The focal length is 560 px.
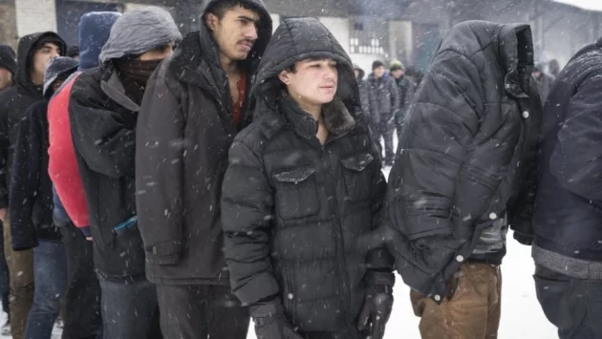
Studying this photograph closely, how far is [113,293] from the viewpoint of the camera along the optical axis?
2.43 meters

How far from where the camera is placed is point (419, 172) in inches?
77.7

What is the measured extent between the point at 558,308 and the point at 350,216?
2.67 feet

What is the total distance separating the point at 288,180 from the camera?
1972mm

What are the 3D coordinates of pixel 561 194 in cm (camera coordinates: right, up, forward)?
(92, -9, 198)

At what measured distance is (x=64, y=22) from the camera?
14867mm

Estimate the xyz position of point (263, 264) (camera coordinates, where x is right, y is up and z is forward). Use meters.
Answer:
(-0.13, -0.34, 1.98)

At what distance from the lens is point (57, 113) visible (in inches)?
100.0

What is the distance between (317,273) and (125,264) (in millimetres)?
911

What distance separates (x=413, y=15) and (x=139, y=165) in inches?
852

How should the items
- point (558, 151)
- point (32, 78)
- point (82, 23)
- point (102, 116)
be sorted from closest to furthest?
point (558, 151)
point (102, 116)
point (82, 23)
point (32, 78)

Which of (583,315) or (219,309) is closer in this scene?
(583,315)

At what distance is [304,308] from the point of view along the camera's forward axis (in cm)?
201

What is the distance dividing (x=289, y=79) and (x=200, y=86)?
346mm

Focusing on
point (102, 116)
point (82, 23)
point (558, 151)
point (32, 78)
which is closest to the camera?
point (558, 151)

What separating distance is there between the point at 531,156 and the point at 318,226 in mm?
886

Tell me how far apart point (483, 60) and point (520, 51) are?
0.18 metres

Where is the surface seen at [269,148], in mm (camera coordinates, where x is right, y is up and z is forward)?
(-112, 76, 2008)

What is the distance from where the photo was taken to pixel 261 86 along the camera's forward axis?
81.8 inches

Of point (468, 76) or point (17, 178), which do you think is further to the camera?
point (17, 178)

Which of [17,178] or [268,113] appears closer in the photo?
[268,113]

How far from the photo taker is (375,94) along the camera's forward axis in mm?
10094

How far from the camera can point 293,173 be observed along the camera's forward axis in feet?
6.53
